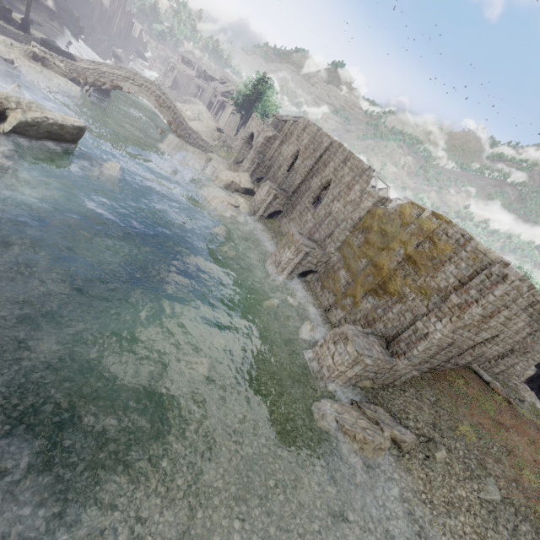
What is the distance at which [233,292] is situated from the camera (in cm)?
1772

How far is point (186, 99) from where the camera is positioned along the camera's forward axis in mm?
60312

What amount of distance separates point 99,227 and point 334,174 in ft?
62.1

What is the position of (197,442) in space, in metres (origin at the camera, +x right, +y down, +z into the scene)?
(-2.51, 5.94, 9.30)

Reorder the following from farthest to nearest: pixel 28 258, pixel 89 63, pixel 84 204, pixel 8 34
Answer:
pixel 89 63 > pixel 8 34 > pixel 84 204 > pixel 28 258

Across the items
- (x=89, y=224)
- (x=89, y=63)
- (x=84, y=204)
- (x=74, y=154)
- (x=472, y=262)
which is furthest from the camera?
(x=89, y=63)

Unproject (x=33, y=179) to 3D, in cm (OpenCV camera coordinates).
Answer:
(-1355, -519, 1545)

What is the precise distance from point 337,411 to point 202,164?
103 ft

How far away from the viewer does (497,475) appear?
13.2 m

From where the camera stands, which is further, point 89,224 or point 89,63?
point 89,63

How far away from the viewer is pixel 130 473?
768cm

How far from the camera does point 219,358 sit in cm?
1284

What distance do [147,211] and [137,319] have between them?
1081 cm

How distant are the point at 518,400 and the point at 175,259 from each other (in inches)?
1021

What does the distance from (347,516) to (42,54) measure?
41.1 metres

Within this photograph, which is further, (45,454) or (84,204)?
(84,204)

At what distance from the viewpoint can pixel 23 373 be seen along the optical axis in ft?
26.8

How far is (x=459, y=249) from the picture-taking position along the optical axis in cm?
1423

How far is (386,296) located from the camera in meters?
16.7

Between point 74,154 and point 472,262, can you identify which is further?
point 74,154

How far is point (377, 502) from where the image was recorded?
1054cm

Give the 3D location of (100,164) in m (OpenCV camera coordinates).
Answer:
(-11.95, -7.48, 19.08)

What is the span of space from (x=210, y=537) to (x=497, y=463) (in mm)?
14775
